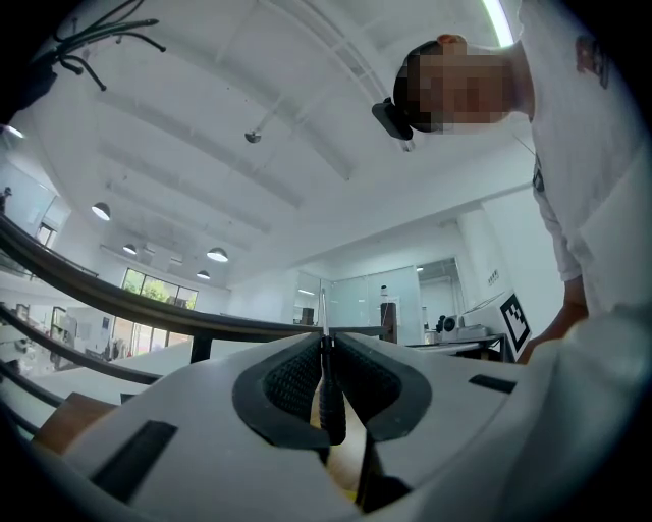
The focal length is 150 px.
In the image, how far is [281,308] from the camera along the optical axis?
4054 millimetres

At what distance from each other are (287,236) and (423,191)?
11.432 ft

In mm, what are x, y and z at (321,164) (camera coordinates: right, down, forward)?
(-133, -2149, 3120)

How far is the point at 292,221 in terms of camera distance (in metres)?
4.40

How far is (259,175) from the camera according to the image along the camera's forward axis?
11.080ft

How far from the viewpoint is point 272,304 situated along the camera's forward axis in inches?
170.09

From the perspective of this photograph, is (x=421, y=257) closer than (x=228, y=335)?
No

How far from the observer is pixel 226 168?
307.7cm

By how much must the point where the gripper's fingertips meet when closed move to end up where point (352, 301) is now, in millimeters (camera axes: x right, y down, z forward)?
(848, 1309, 4911)

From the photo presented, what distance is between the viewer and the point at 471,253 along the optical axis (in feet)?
9.65

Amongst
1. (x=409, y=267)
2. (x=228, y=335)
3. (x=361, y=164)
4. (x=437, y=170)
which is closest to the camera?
(x=228, y=335)

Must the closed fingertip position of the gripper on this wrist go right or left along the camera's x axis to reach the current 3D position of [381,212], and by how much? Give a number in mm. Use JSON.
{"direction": "right", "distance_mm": 886}

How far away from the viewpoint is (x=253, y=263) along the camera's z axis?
5311mm

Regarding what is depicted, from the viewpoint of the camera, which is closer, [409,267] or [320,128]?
[320,128]

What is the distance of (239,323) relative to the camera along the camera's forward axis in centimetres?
46.7

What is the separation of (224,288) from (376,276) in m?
7.08

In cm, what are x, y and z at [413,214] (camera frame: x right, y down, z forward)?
(123.4, -66.4, 200.7)

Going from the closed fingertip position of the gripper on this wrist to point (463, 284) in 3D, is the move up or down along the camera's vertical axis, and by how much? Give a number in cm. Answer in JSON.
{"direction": "down", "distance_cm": 54.7}

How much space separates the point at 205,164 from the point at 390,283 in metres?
6.02

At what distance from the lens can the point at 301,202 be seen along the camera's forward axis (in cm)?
426.3

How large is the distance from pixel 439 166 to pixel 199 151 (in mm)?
4913

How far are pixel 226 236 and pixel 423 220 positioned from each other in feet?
20.86

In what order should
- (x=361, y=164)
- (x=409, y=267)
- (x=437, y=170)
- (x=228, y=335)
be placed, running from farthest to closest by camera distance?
(x=409, y=267), (x=361, y=164), (x=437, y=170), (x=228, y=335)

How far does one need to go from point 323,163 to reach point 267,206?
2.21 meters

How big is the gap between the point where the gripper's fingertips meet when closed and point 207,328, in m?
0.50

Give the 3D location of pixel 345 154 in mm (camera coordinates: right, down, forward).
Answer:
(387, -2227, 2846)

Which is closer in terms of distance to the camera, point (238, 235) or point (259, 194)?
point (259, 194)
